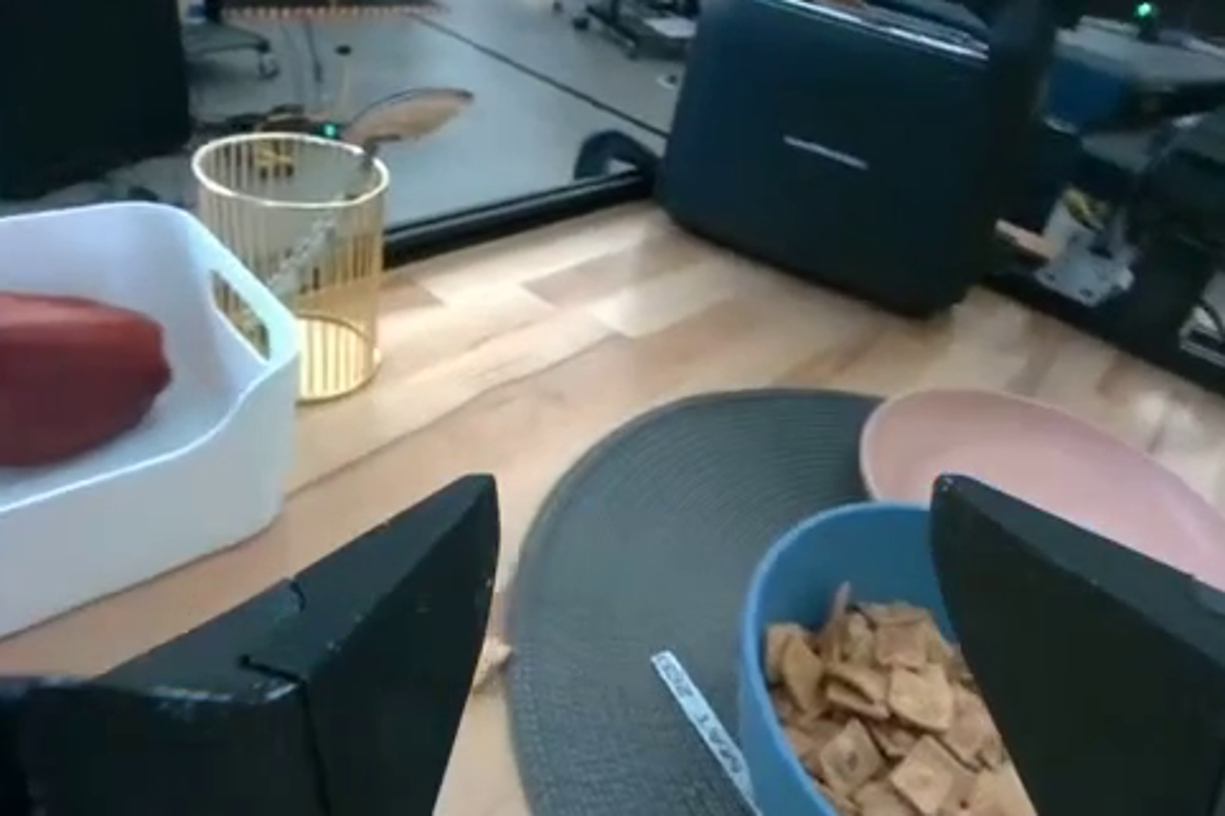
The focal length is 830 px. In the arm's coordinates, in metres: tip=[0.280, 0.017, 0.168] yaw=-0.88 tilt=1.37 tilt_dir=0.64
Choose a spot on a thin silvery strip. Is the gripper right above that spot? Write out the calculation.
Thin silvery strip: at (687, 702)
Where the gripper would land: below the image
Error right in the image: about 0.049 m
Error up in the image: about 0.101 m
Image right, in the arm's axes = (cos(yaw), sin(yaw)) = (cos(-0.88), sin(-0.88)) = (0.637, -0.771)
Image up, in the arm's axes = (-sin(yaw), cos(yaw)) = (0.771, 0.637)
Move = error right * image right + error up * image up = 0.049 * (0.637, -0.771) + 0.101 * (0.771, 0.637) = (0.109, 0.027) m
New position = tip + move = (0.280, 0.017) + (0.109, 0.027) = (0.389, 0.044) m
Distance to move = sqrt(0.109^2 + 0.027^2) = 0.112 m
Lined up (within 0.02 m)? 0.112 >= 0.02, so no
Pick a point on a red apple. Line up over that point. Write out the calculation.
Red apple: at (41, 372)
Where the gripper would land: below the image
Error right in the image: about -0.199 m
Error up in the image: about 0.162 m
Image right, in the arm's axes = (cos(yaw), sin(yaw)) = (cos(-0.88), sin(-0.88)) = (0.637, -0.771)
Image up, in the arm's axes = (-sin(yaw), cos(yaw)) = (0.771, 0.637)
Move = error right * image right + error up * image up = -0.199 * (0.637, -0.771) + 0.162 * (0.771, 0.637) = (-0.002, 0.257) m
New position = tip + move = (0.280, 0.017) + (-0.002, 0.257) = (0.278, 0.274) m
Distance to move = sqrt((-0.002)^2 + 0.257^2) = 0.257 m
Lined up already (within 0.02 m)? 0.257 >= 0.02, so no
